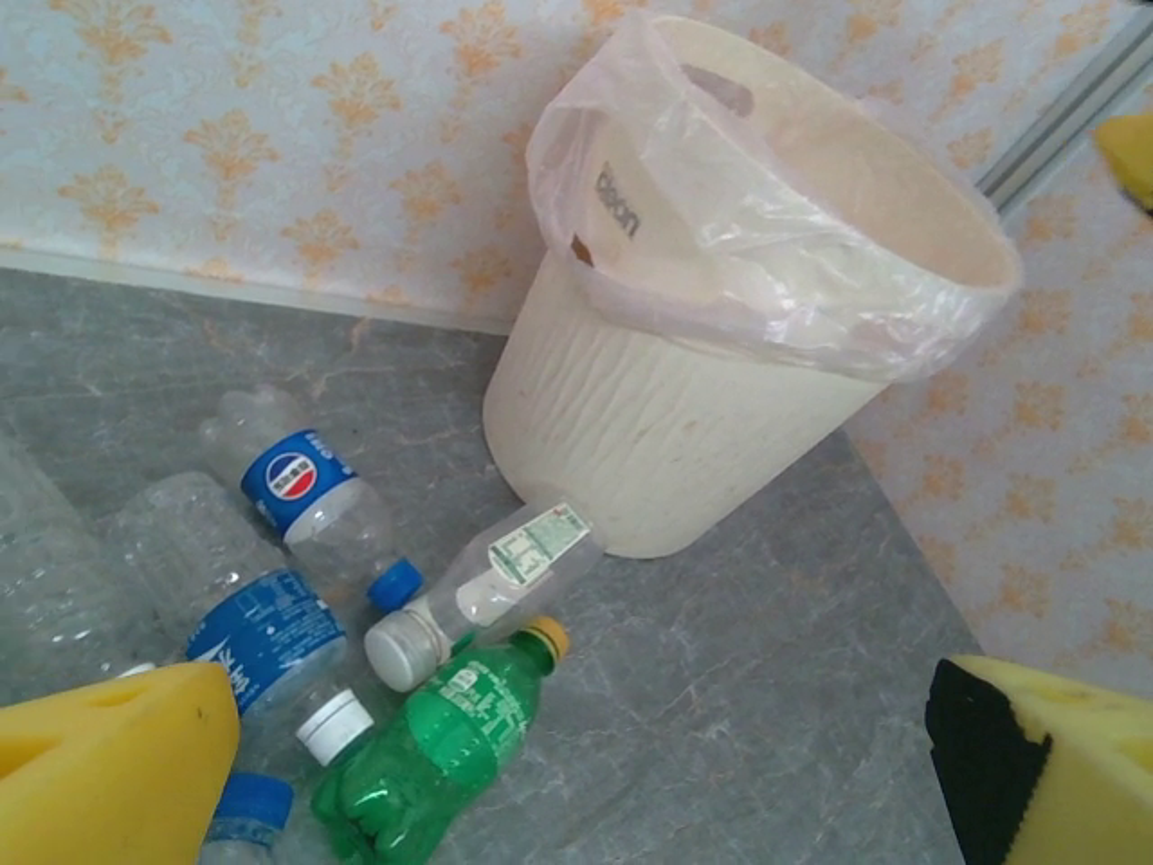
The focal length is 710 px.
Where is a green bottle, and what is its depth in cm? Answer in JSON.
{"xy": [390, 797], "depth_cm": 31.5}
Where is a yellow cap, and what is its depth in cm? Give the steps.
Pixel: (546, 629)
Opposite edges: (533, 618), (566, 651)
Size in pixels = √((566 - 533)² + (651 - 618)²) = 47 px
Actual size ≈ 2.8 cm
Depth = focal length · actual size / size in pixels = 710 · 2.8 / 47 = 42.3 cm
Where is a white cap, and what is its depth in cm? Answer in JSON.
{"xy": [343, 719], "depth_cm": 33.6}
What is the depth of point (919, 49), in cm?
59.1
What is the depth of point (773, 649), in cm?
55.4
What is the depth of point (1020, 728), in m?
0.075
